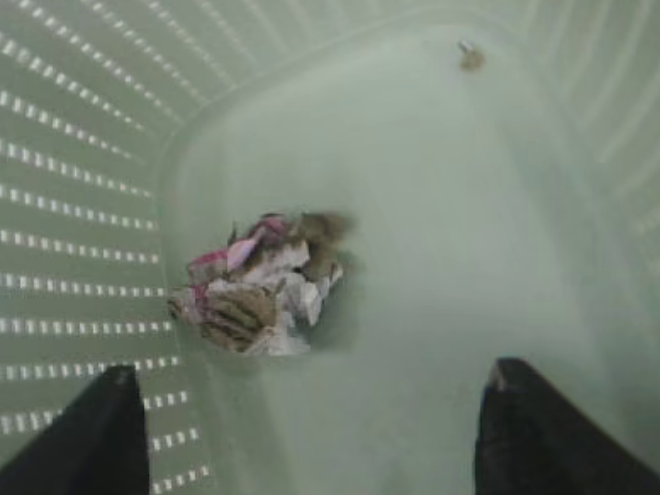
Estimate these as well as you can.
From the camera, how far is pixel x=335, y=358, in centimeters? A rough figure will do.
24 cm
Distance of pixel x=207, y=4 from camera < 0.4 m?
yes
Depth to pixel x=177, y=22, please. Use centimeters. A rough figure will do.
22 cm
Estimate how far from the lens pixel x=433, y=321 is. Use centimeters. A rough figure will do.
24 cm
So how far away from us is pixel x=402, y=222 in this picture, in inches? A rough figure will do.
10 in
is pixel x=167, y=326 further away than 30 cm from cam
no
